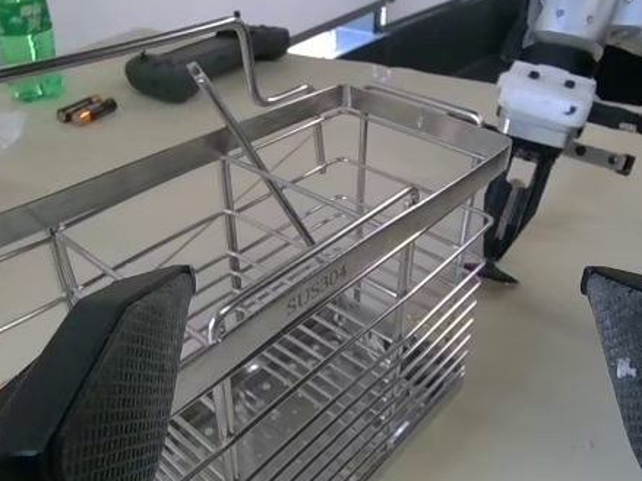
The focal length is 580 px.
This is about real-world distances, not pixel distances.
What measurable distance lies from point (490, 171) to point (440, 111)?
38mm

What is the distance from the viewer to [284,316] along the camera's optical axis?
151mm

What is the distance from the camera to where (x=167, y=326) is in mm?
89

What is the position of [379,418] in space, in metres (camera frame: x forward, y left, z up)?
(0.244, -0.025, -0.076)

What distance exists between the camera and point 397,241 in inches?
7.28

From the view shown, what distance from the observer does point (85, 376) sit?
0.064 metres

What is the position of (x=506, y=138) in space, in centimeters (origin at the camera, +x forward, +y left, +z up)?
(21.7, -7.0, 3.9)

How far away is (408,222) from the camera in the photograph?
0.186 metres

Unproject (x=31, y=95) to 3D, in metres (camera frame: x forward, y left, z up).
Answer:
(0.640, 0.317, 0.159)

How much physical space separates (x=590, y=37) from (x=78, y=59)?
10.98 inches

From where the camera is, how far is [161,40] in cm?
20.2

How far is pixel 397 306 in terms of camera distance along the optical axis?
0.689ft

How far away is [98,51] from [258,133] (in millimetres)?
74

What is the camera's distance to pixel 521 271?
0.367 meters

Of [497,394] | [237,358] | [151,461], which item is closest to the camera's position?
[151,461]

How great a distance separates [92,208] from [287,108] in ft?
0.300

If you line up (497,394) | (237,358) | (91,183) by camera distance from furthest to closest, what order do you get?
(497,394) → (91,183) → (237,358)

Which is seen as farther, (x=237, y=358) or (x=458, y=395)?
(x=458, y=395)

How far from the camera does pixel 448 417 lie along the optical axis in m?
0.276

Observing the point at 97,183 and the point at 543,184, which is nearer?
the point at 97,183

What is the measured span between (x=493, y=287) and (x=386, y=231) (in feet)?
0.647

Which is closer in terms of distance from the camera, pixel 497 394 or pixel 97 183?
pixel 97 183

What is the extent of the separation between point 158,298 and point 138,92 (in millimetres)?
630
